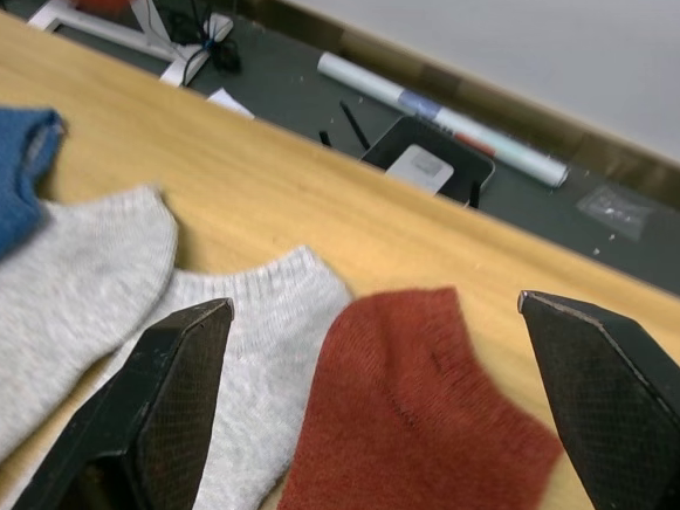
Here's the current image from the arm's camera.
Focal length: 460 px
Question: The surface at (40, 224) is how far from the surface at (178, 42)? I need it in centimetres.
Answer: 101.4

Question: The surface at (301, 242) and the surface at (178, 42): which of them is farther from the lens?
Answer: surface at (178, 42)

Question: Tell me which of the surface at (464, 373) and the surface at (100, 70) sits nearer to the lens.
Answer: surface at (464, 373)

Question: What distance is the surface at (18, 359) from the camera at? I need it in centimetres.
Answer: 18.4

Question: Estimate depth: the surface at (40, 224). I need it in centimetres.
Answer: 20.4

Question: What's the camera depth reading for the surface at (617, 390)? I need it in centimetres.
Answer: 7.0

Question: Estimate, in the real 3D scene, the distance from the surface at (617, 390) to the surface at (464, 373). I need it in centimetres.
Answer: 10.2

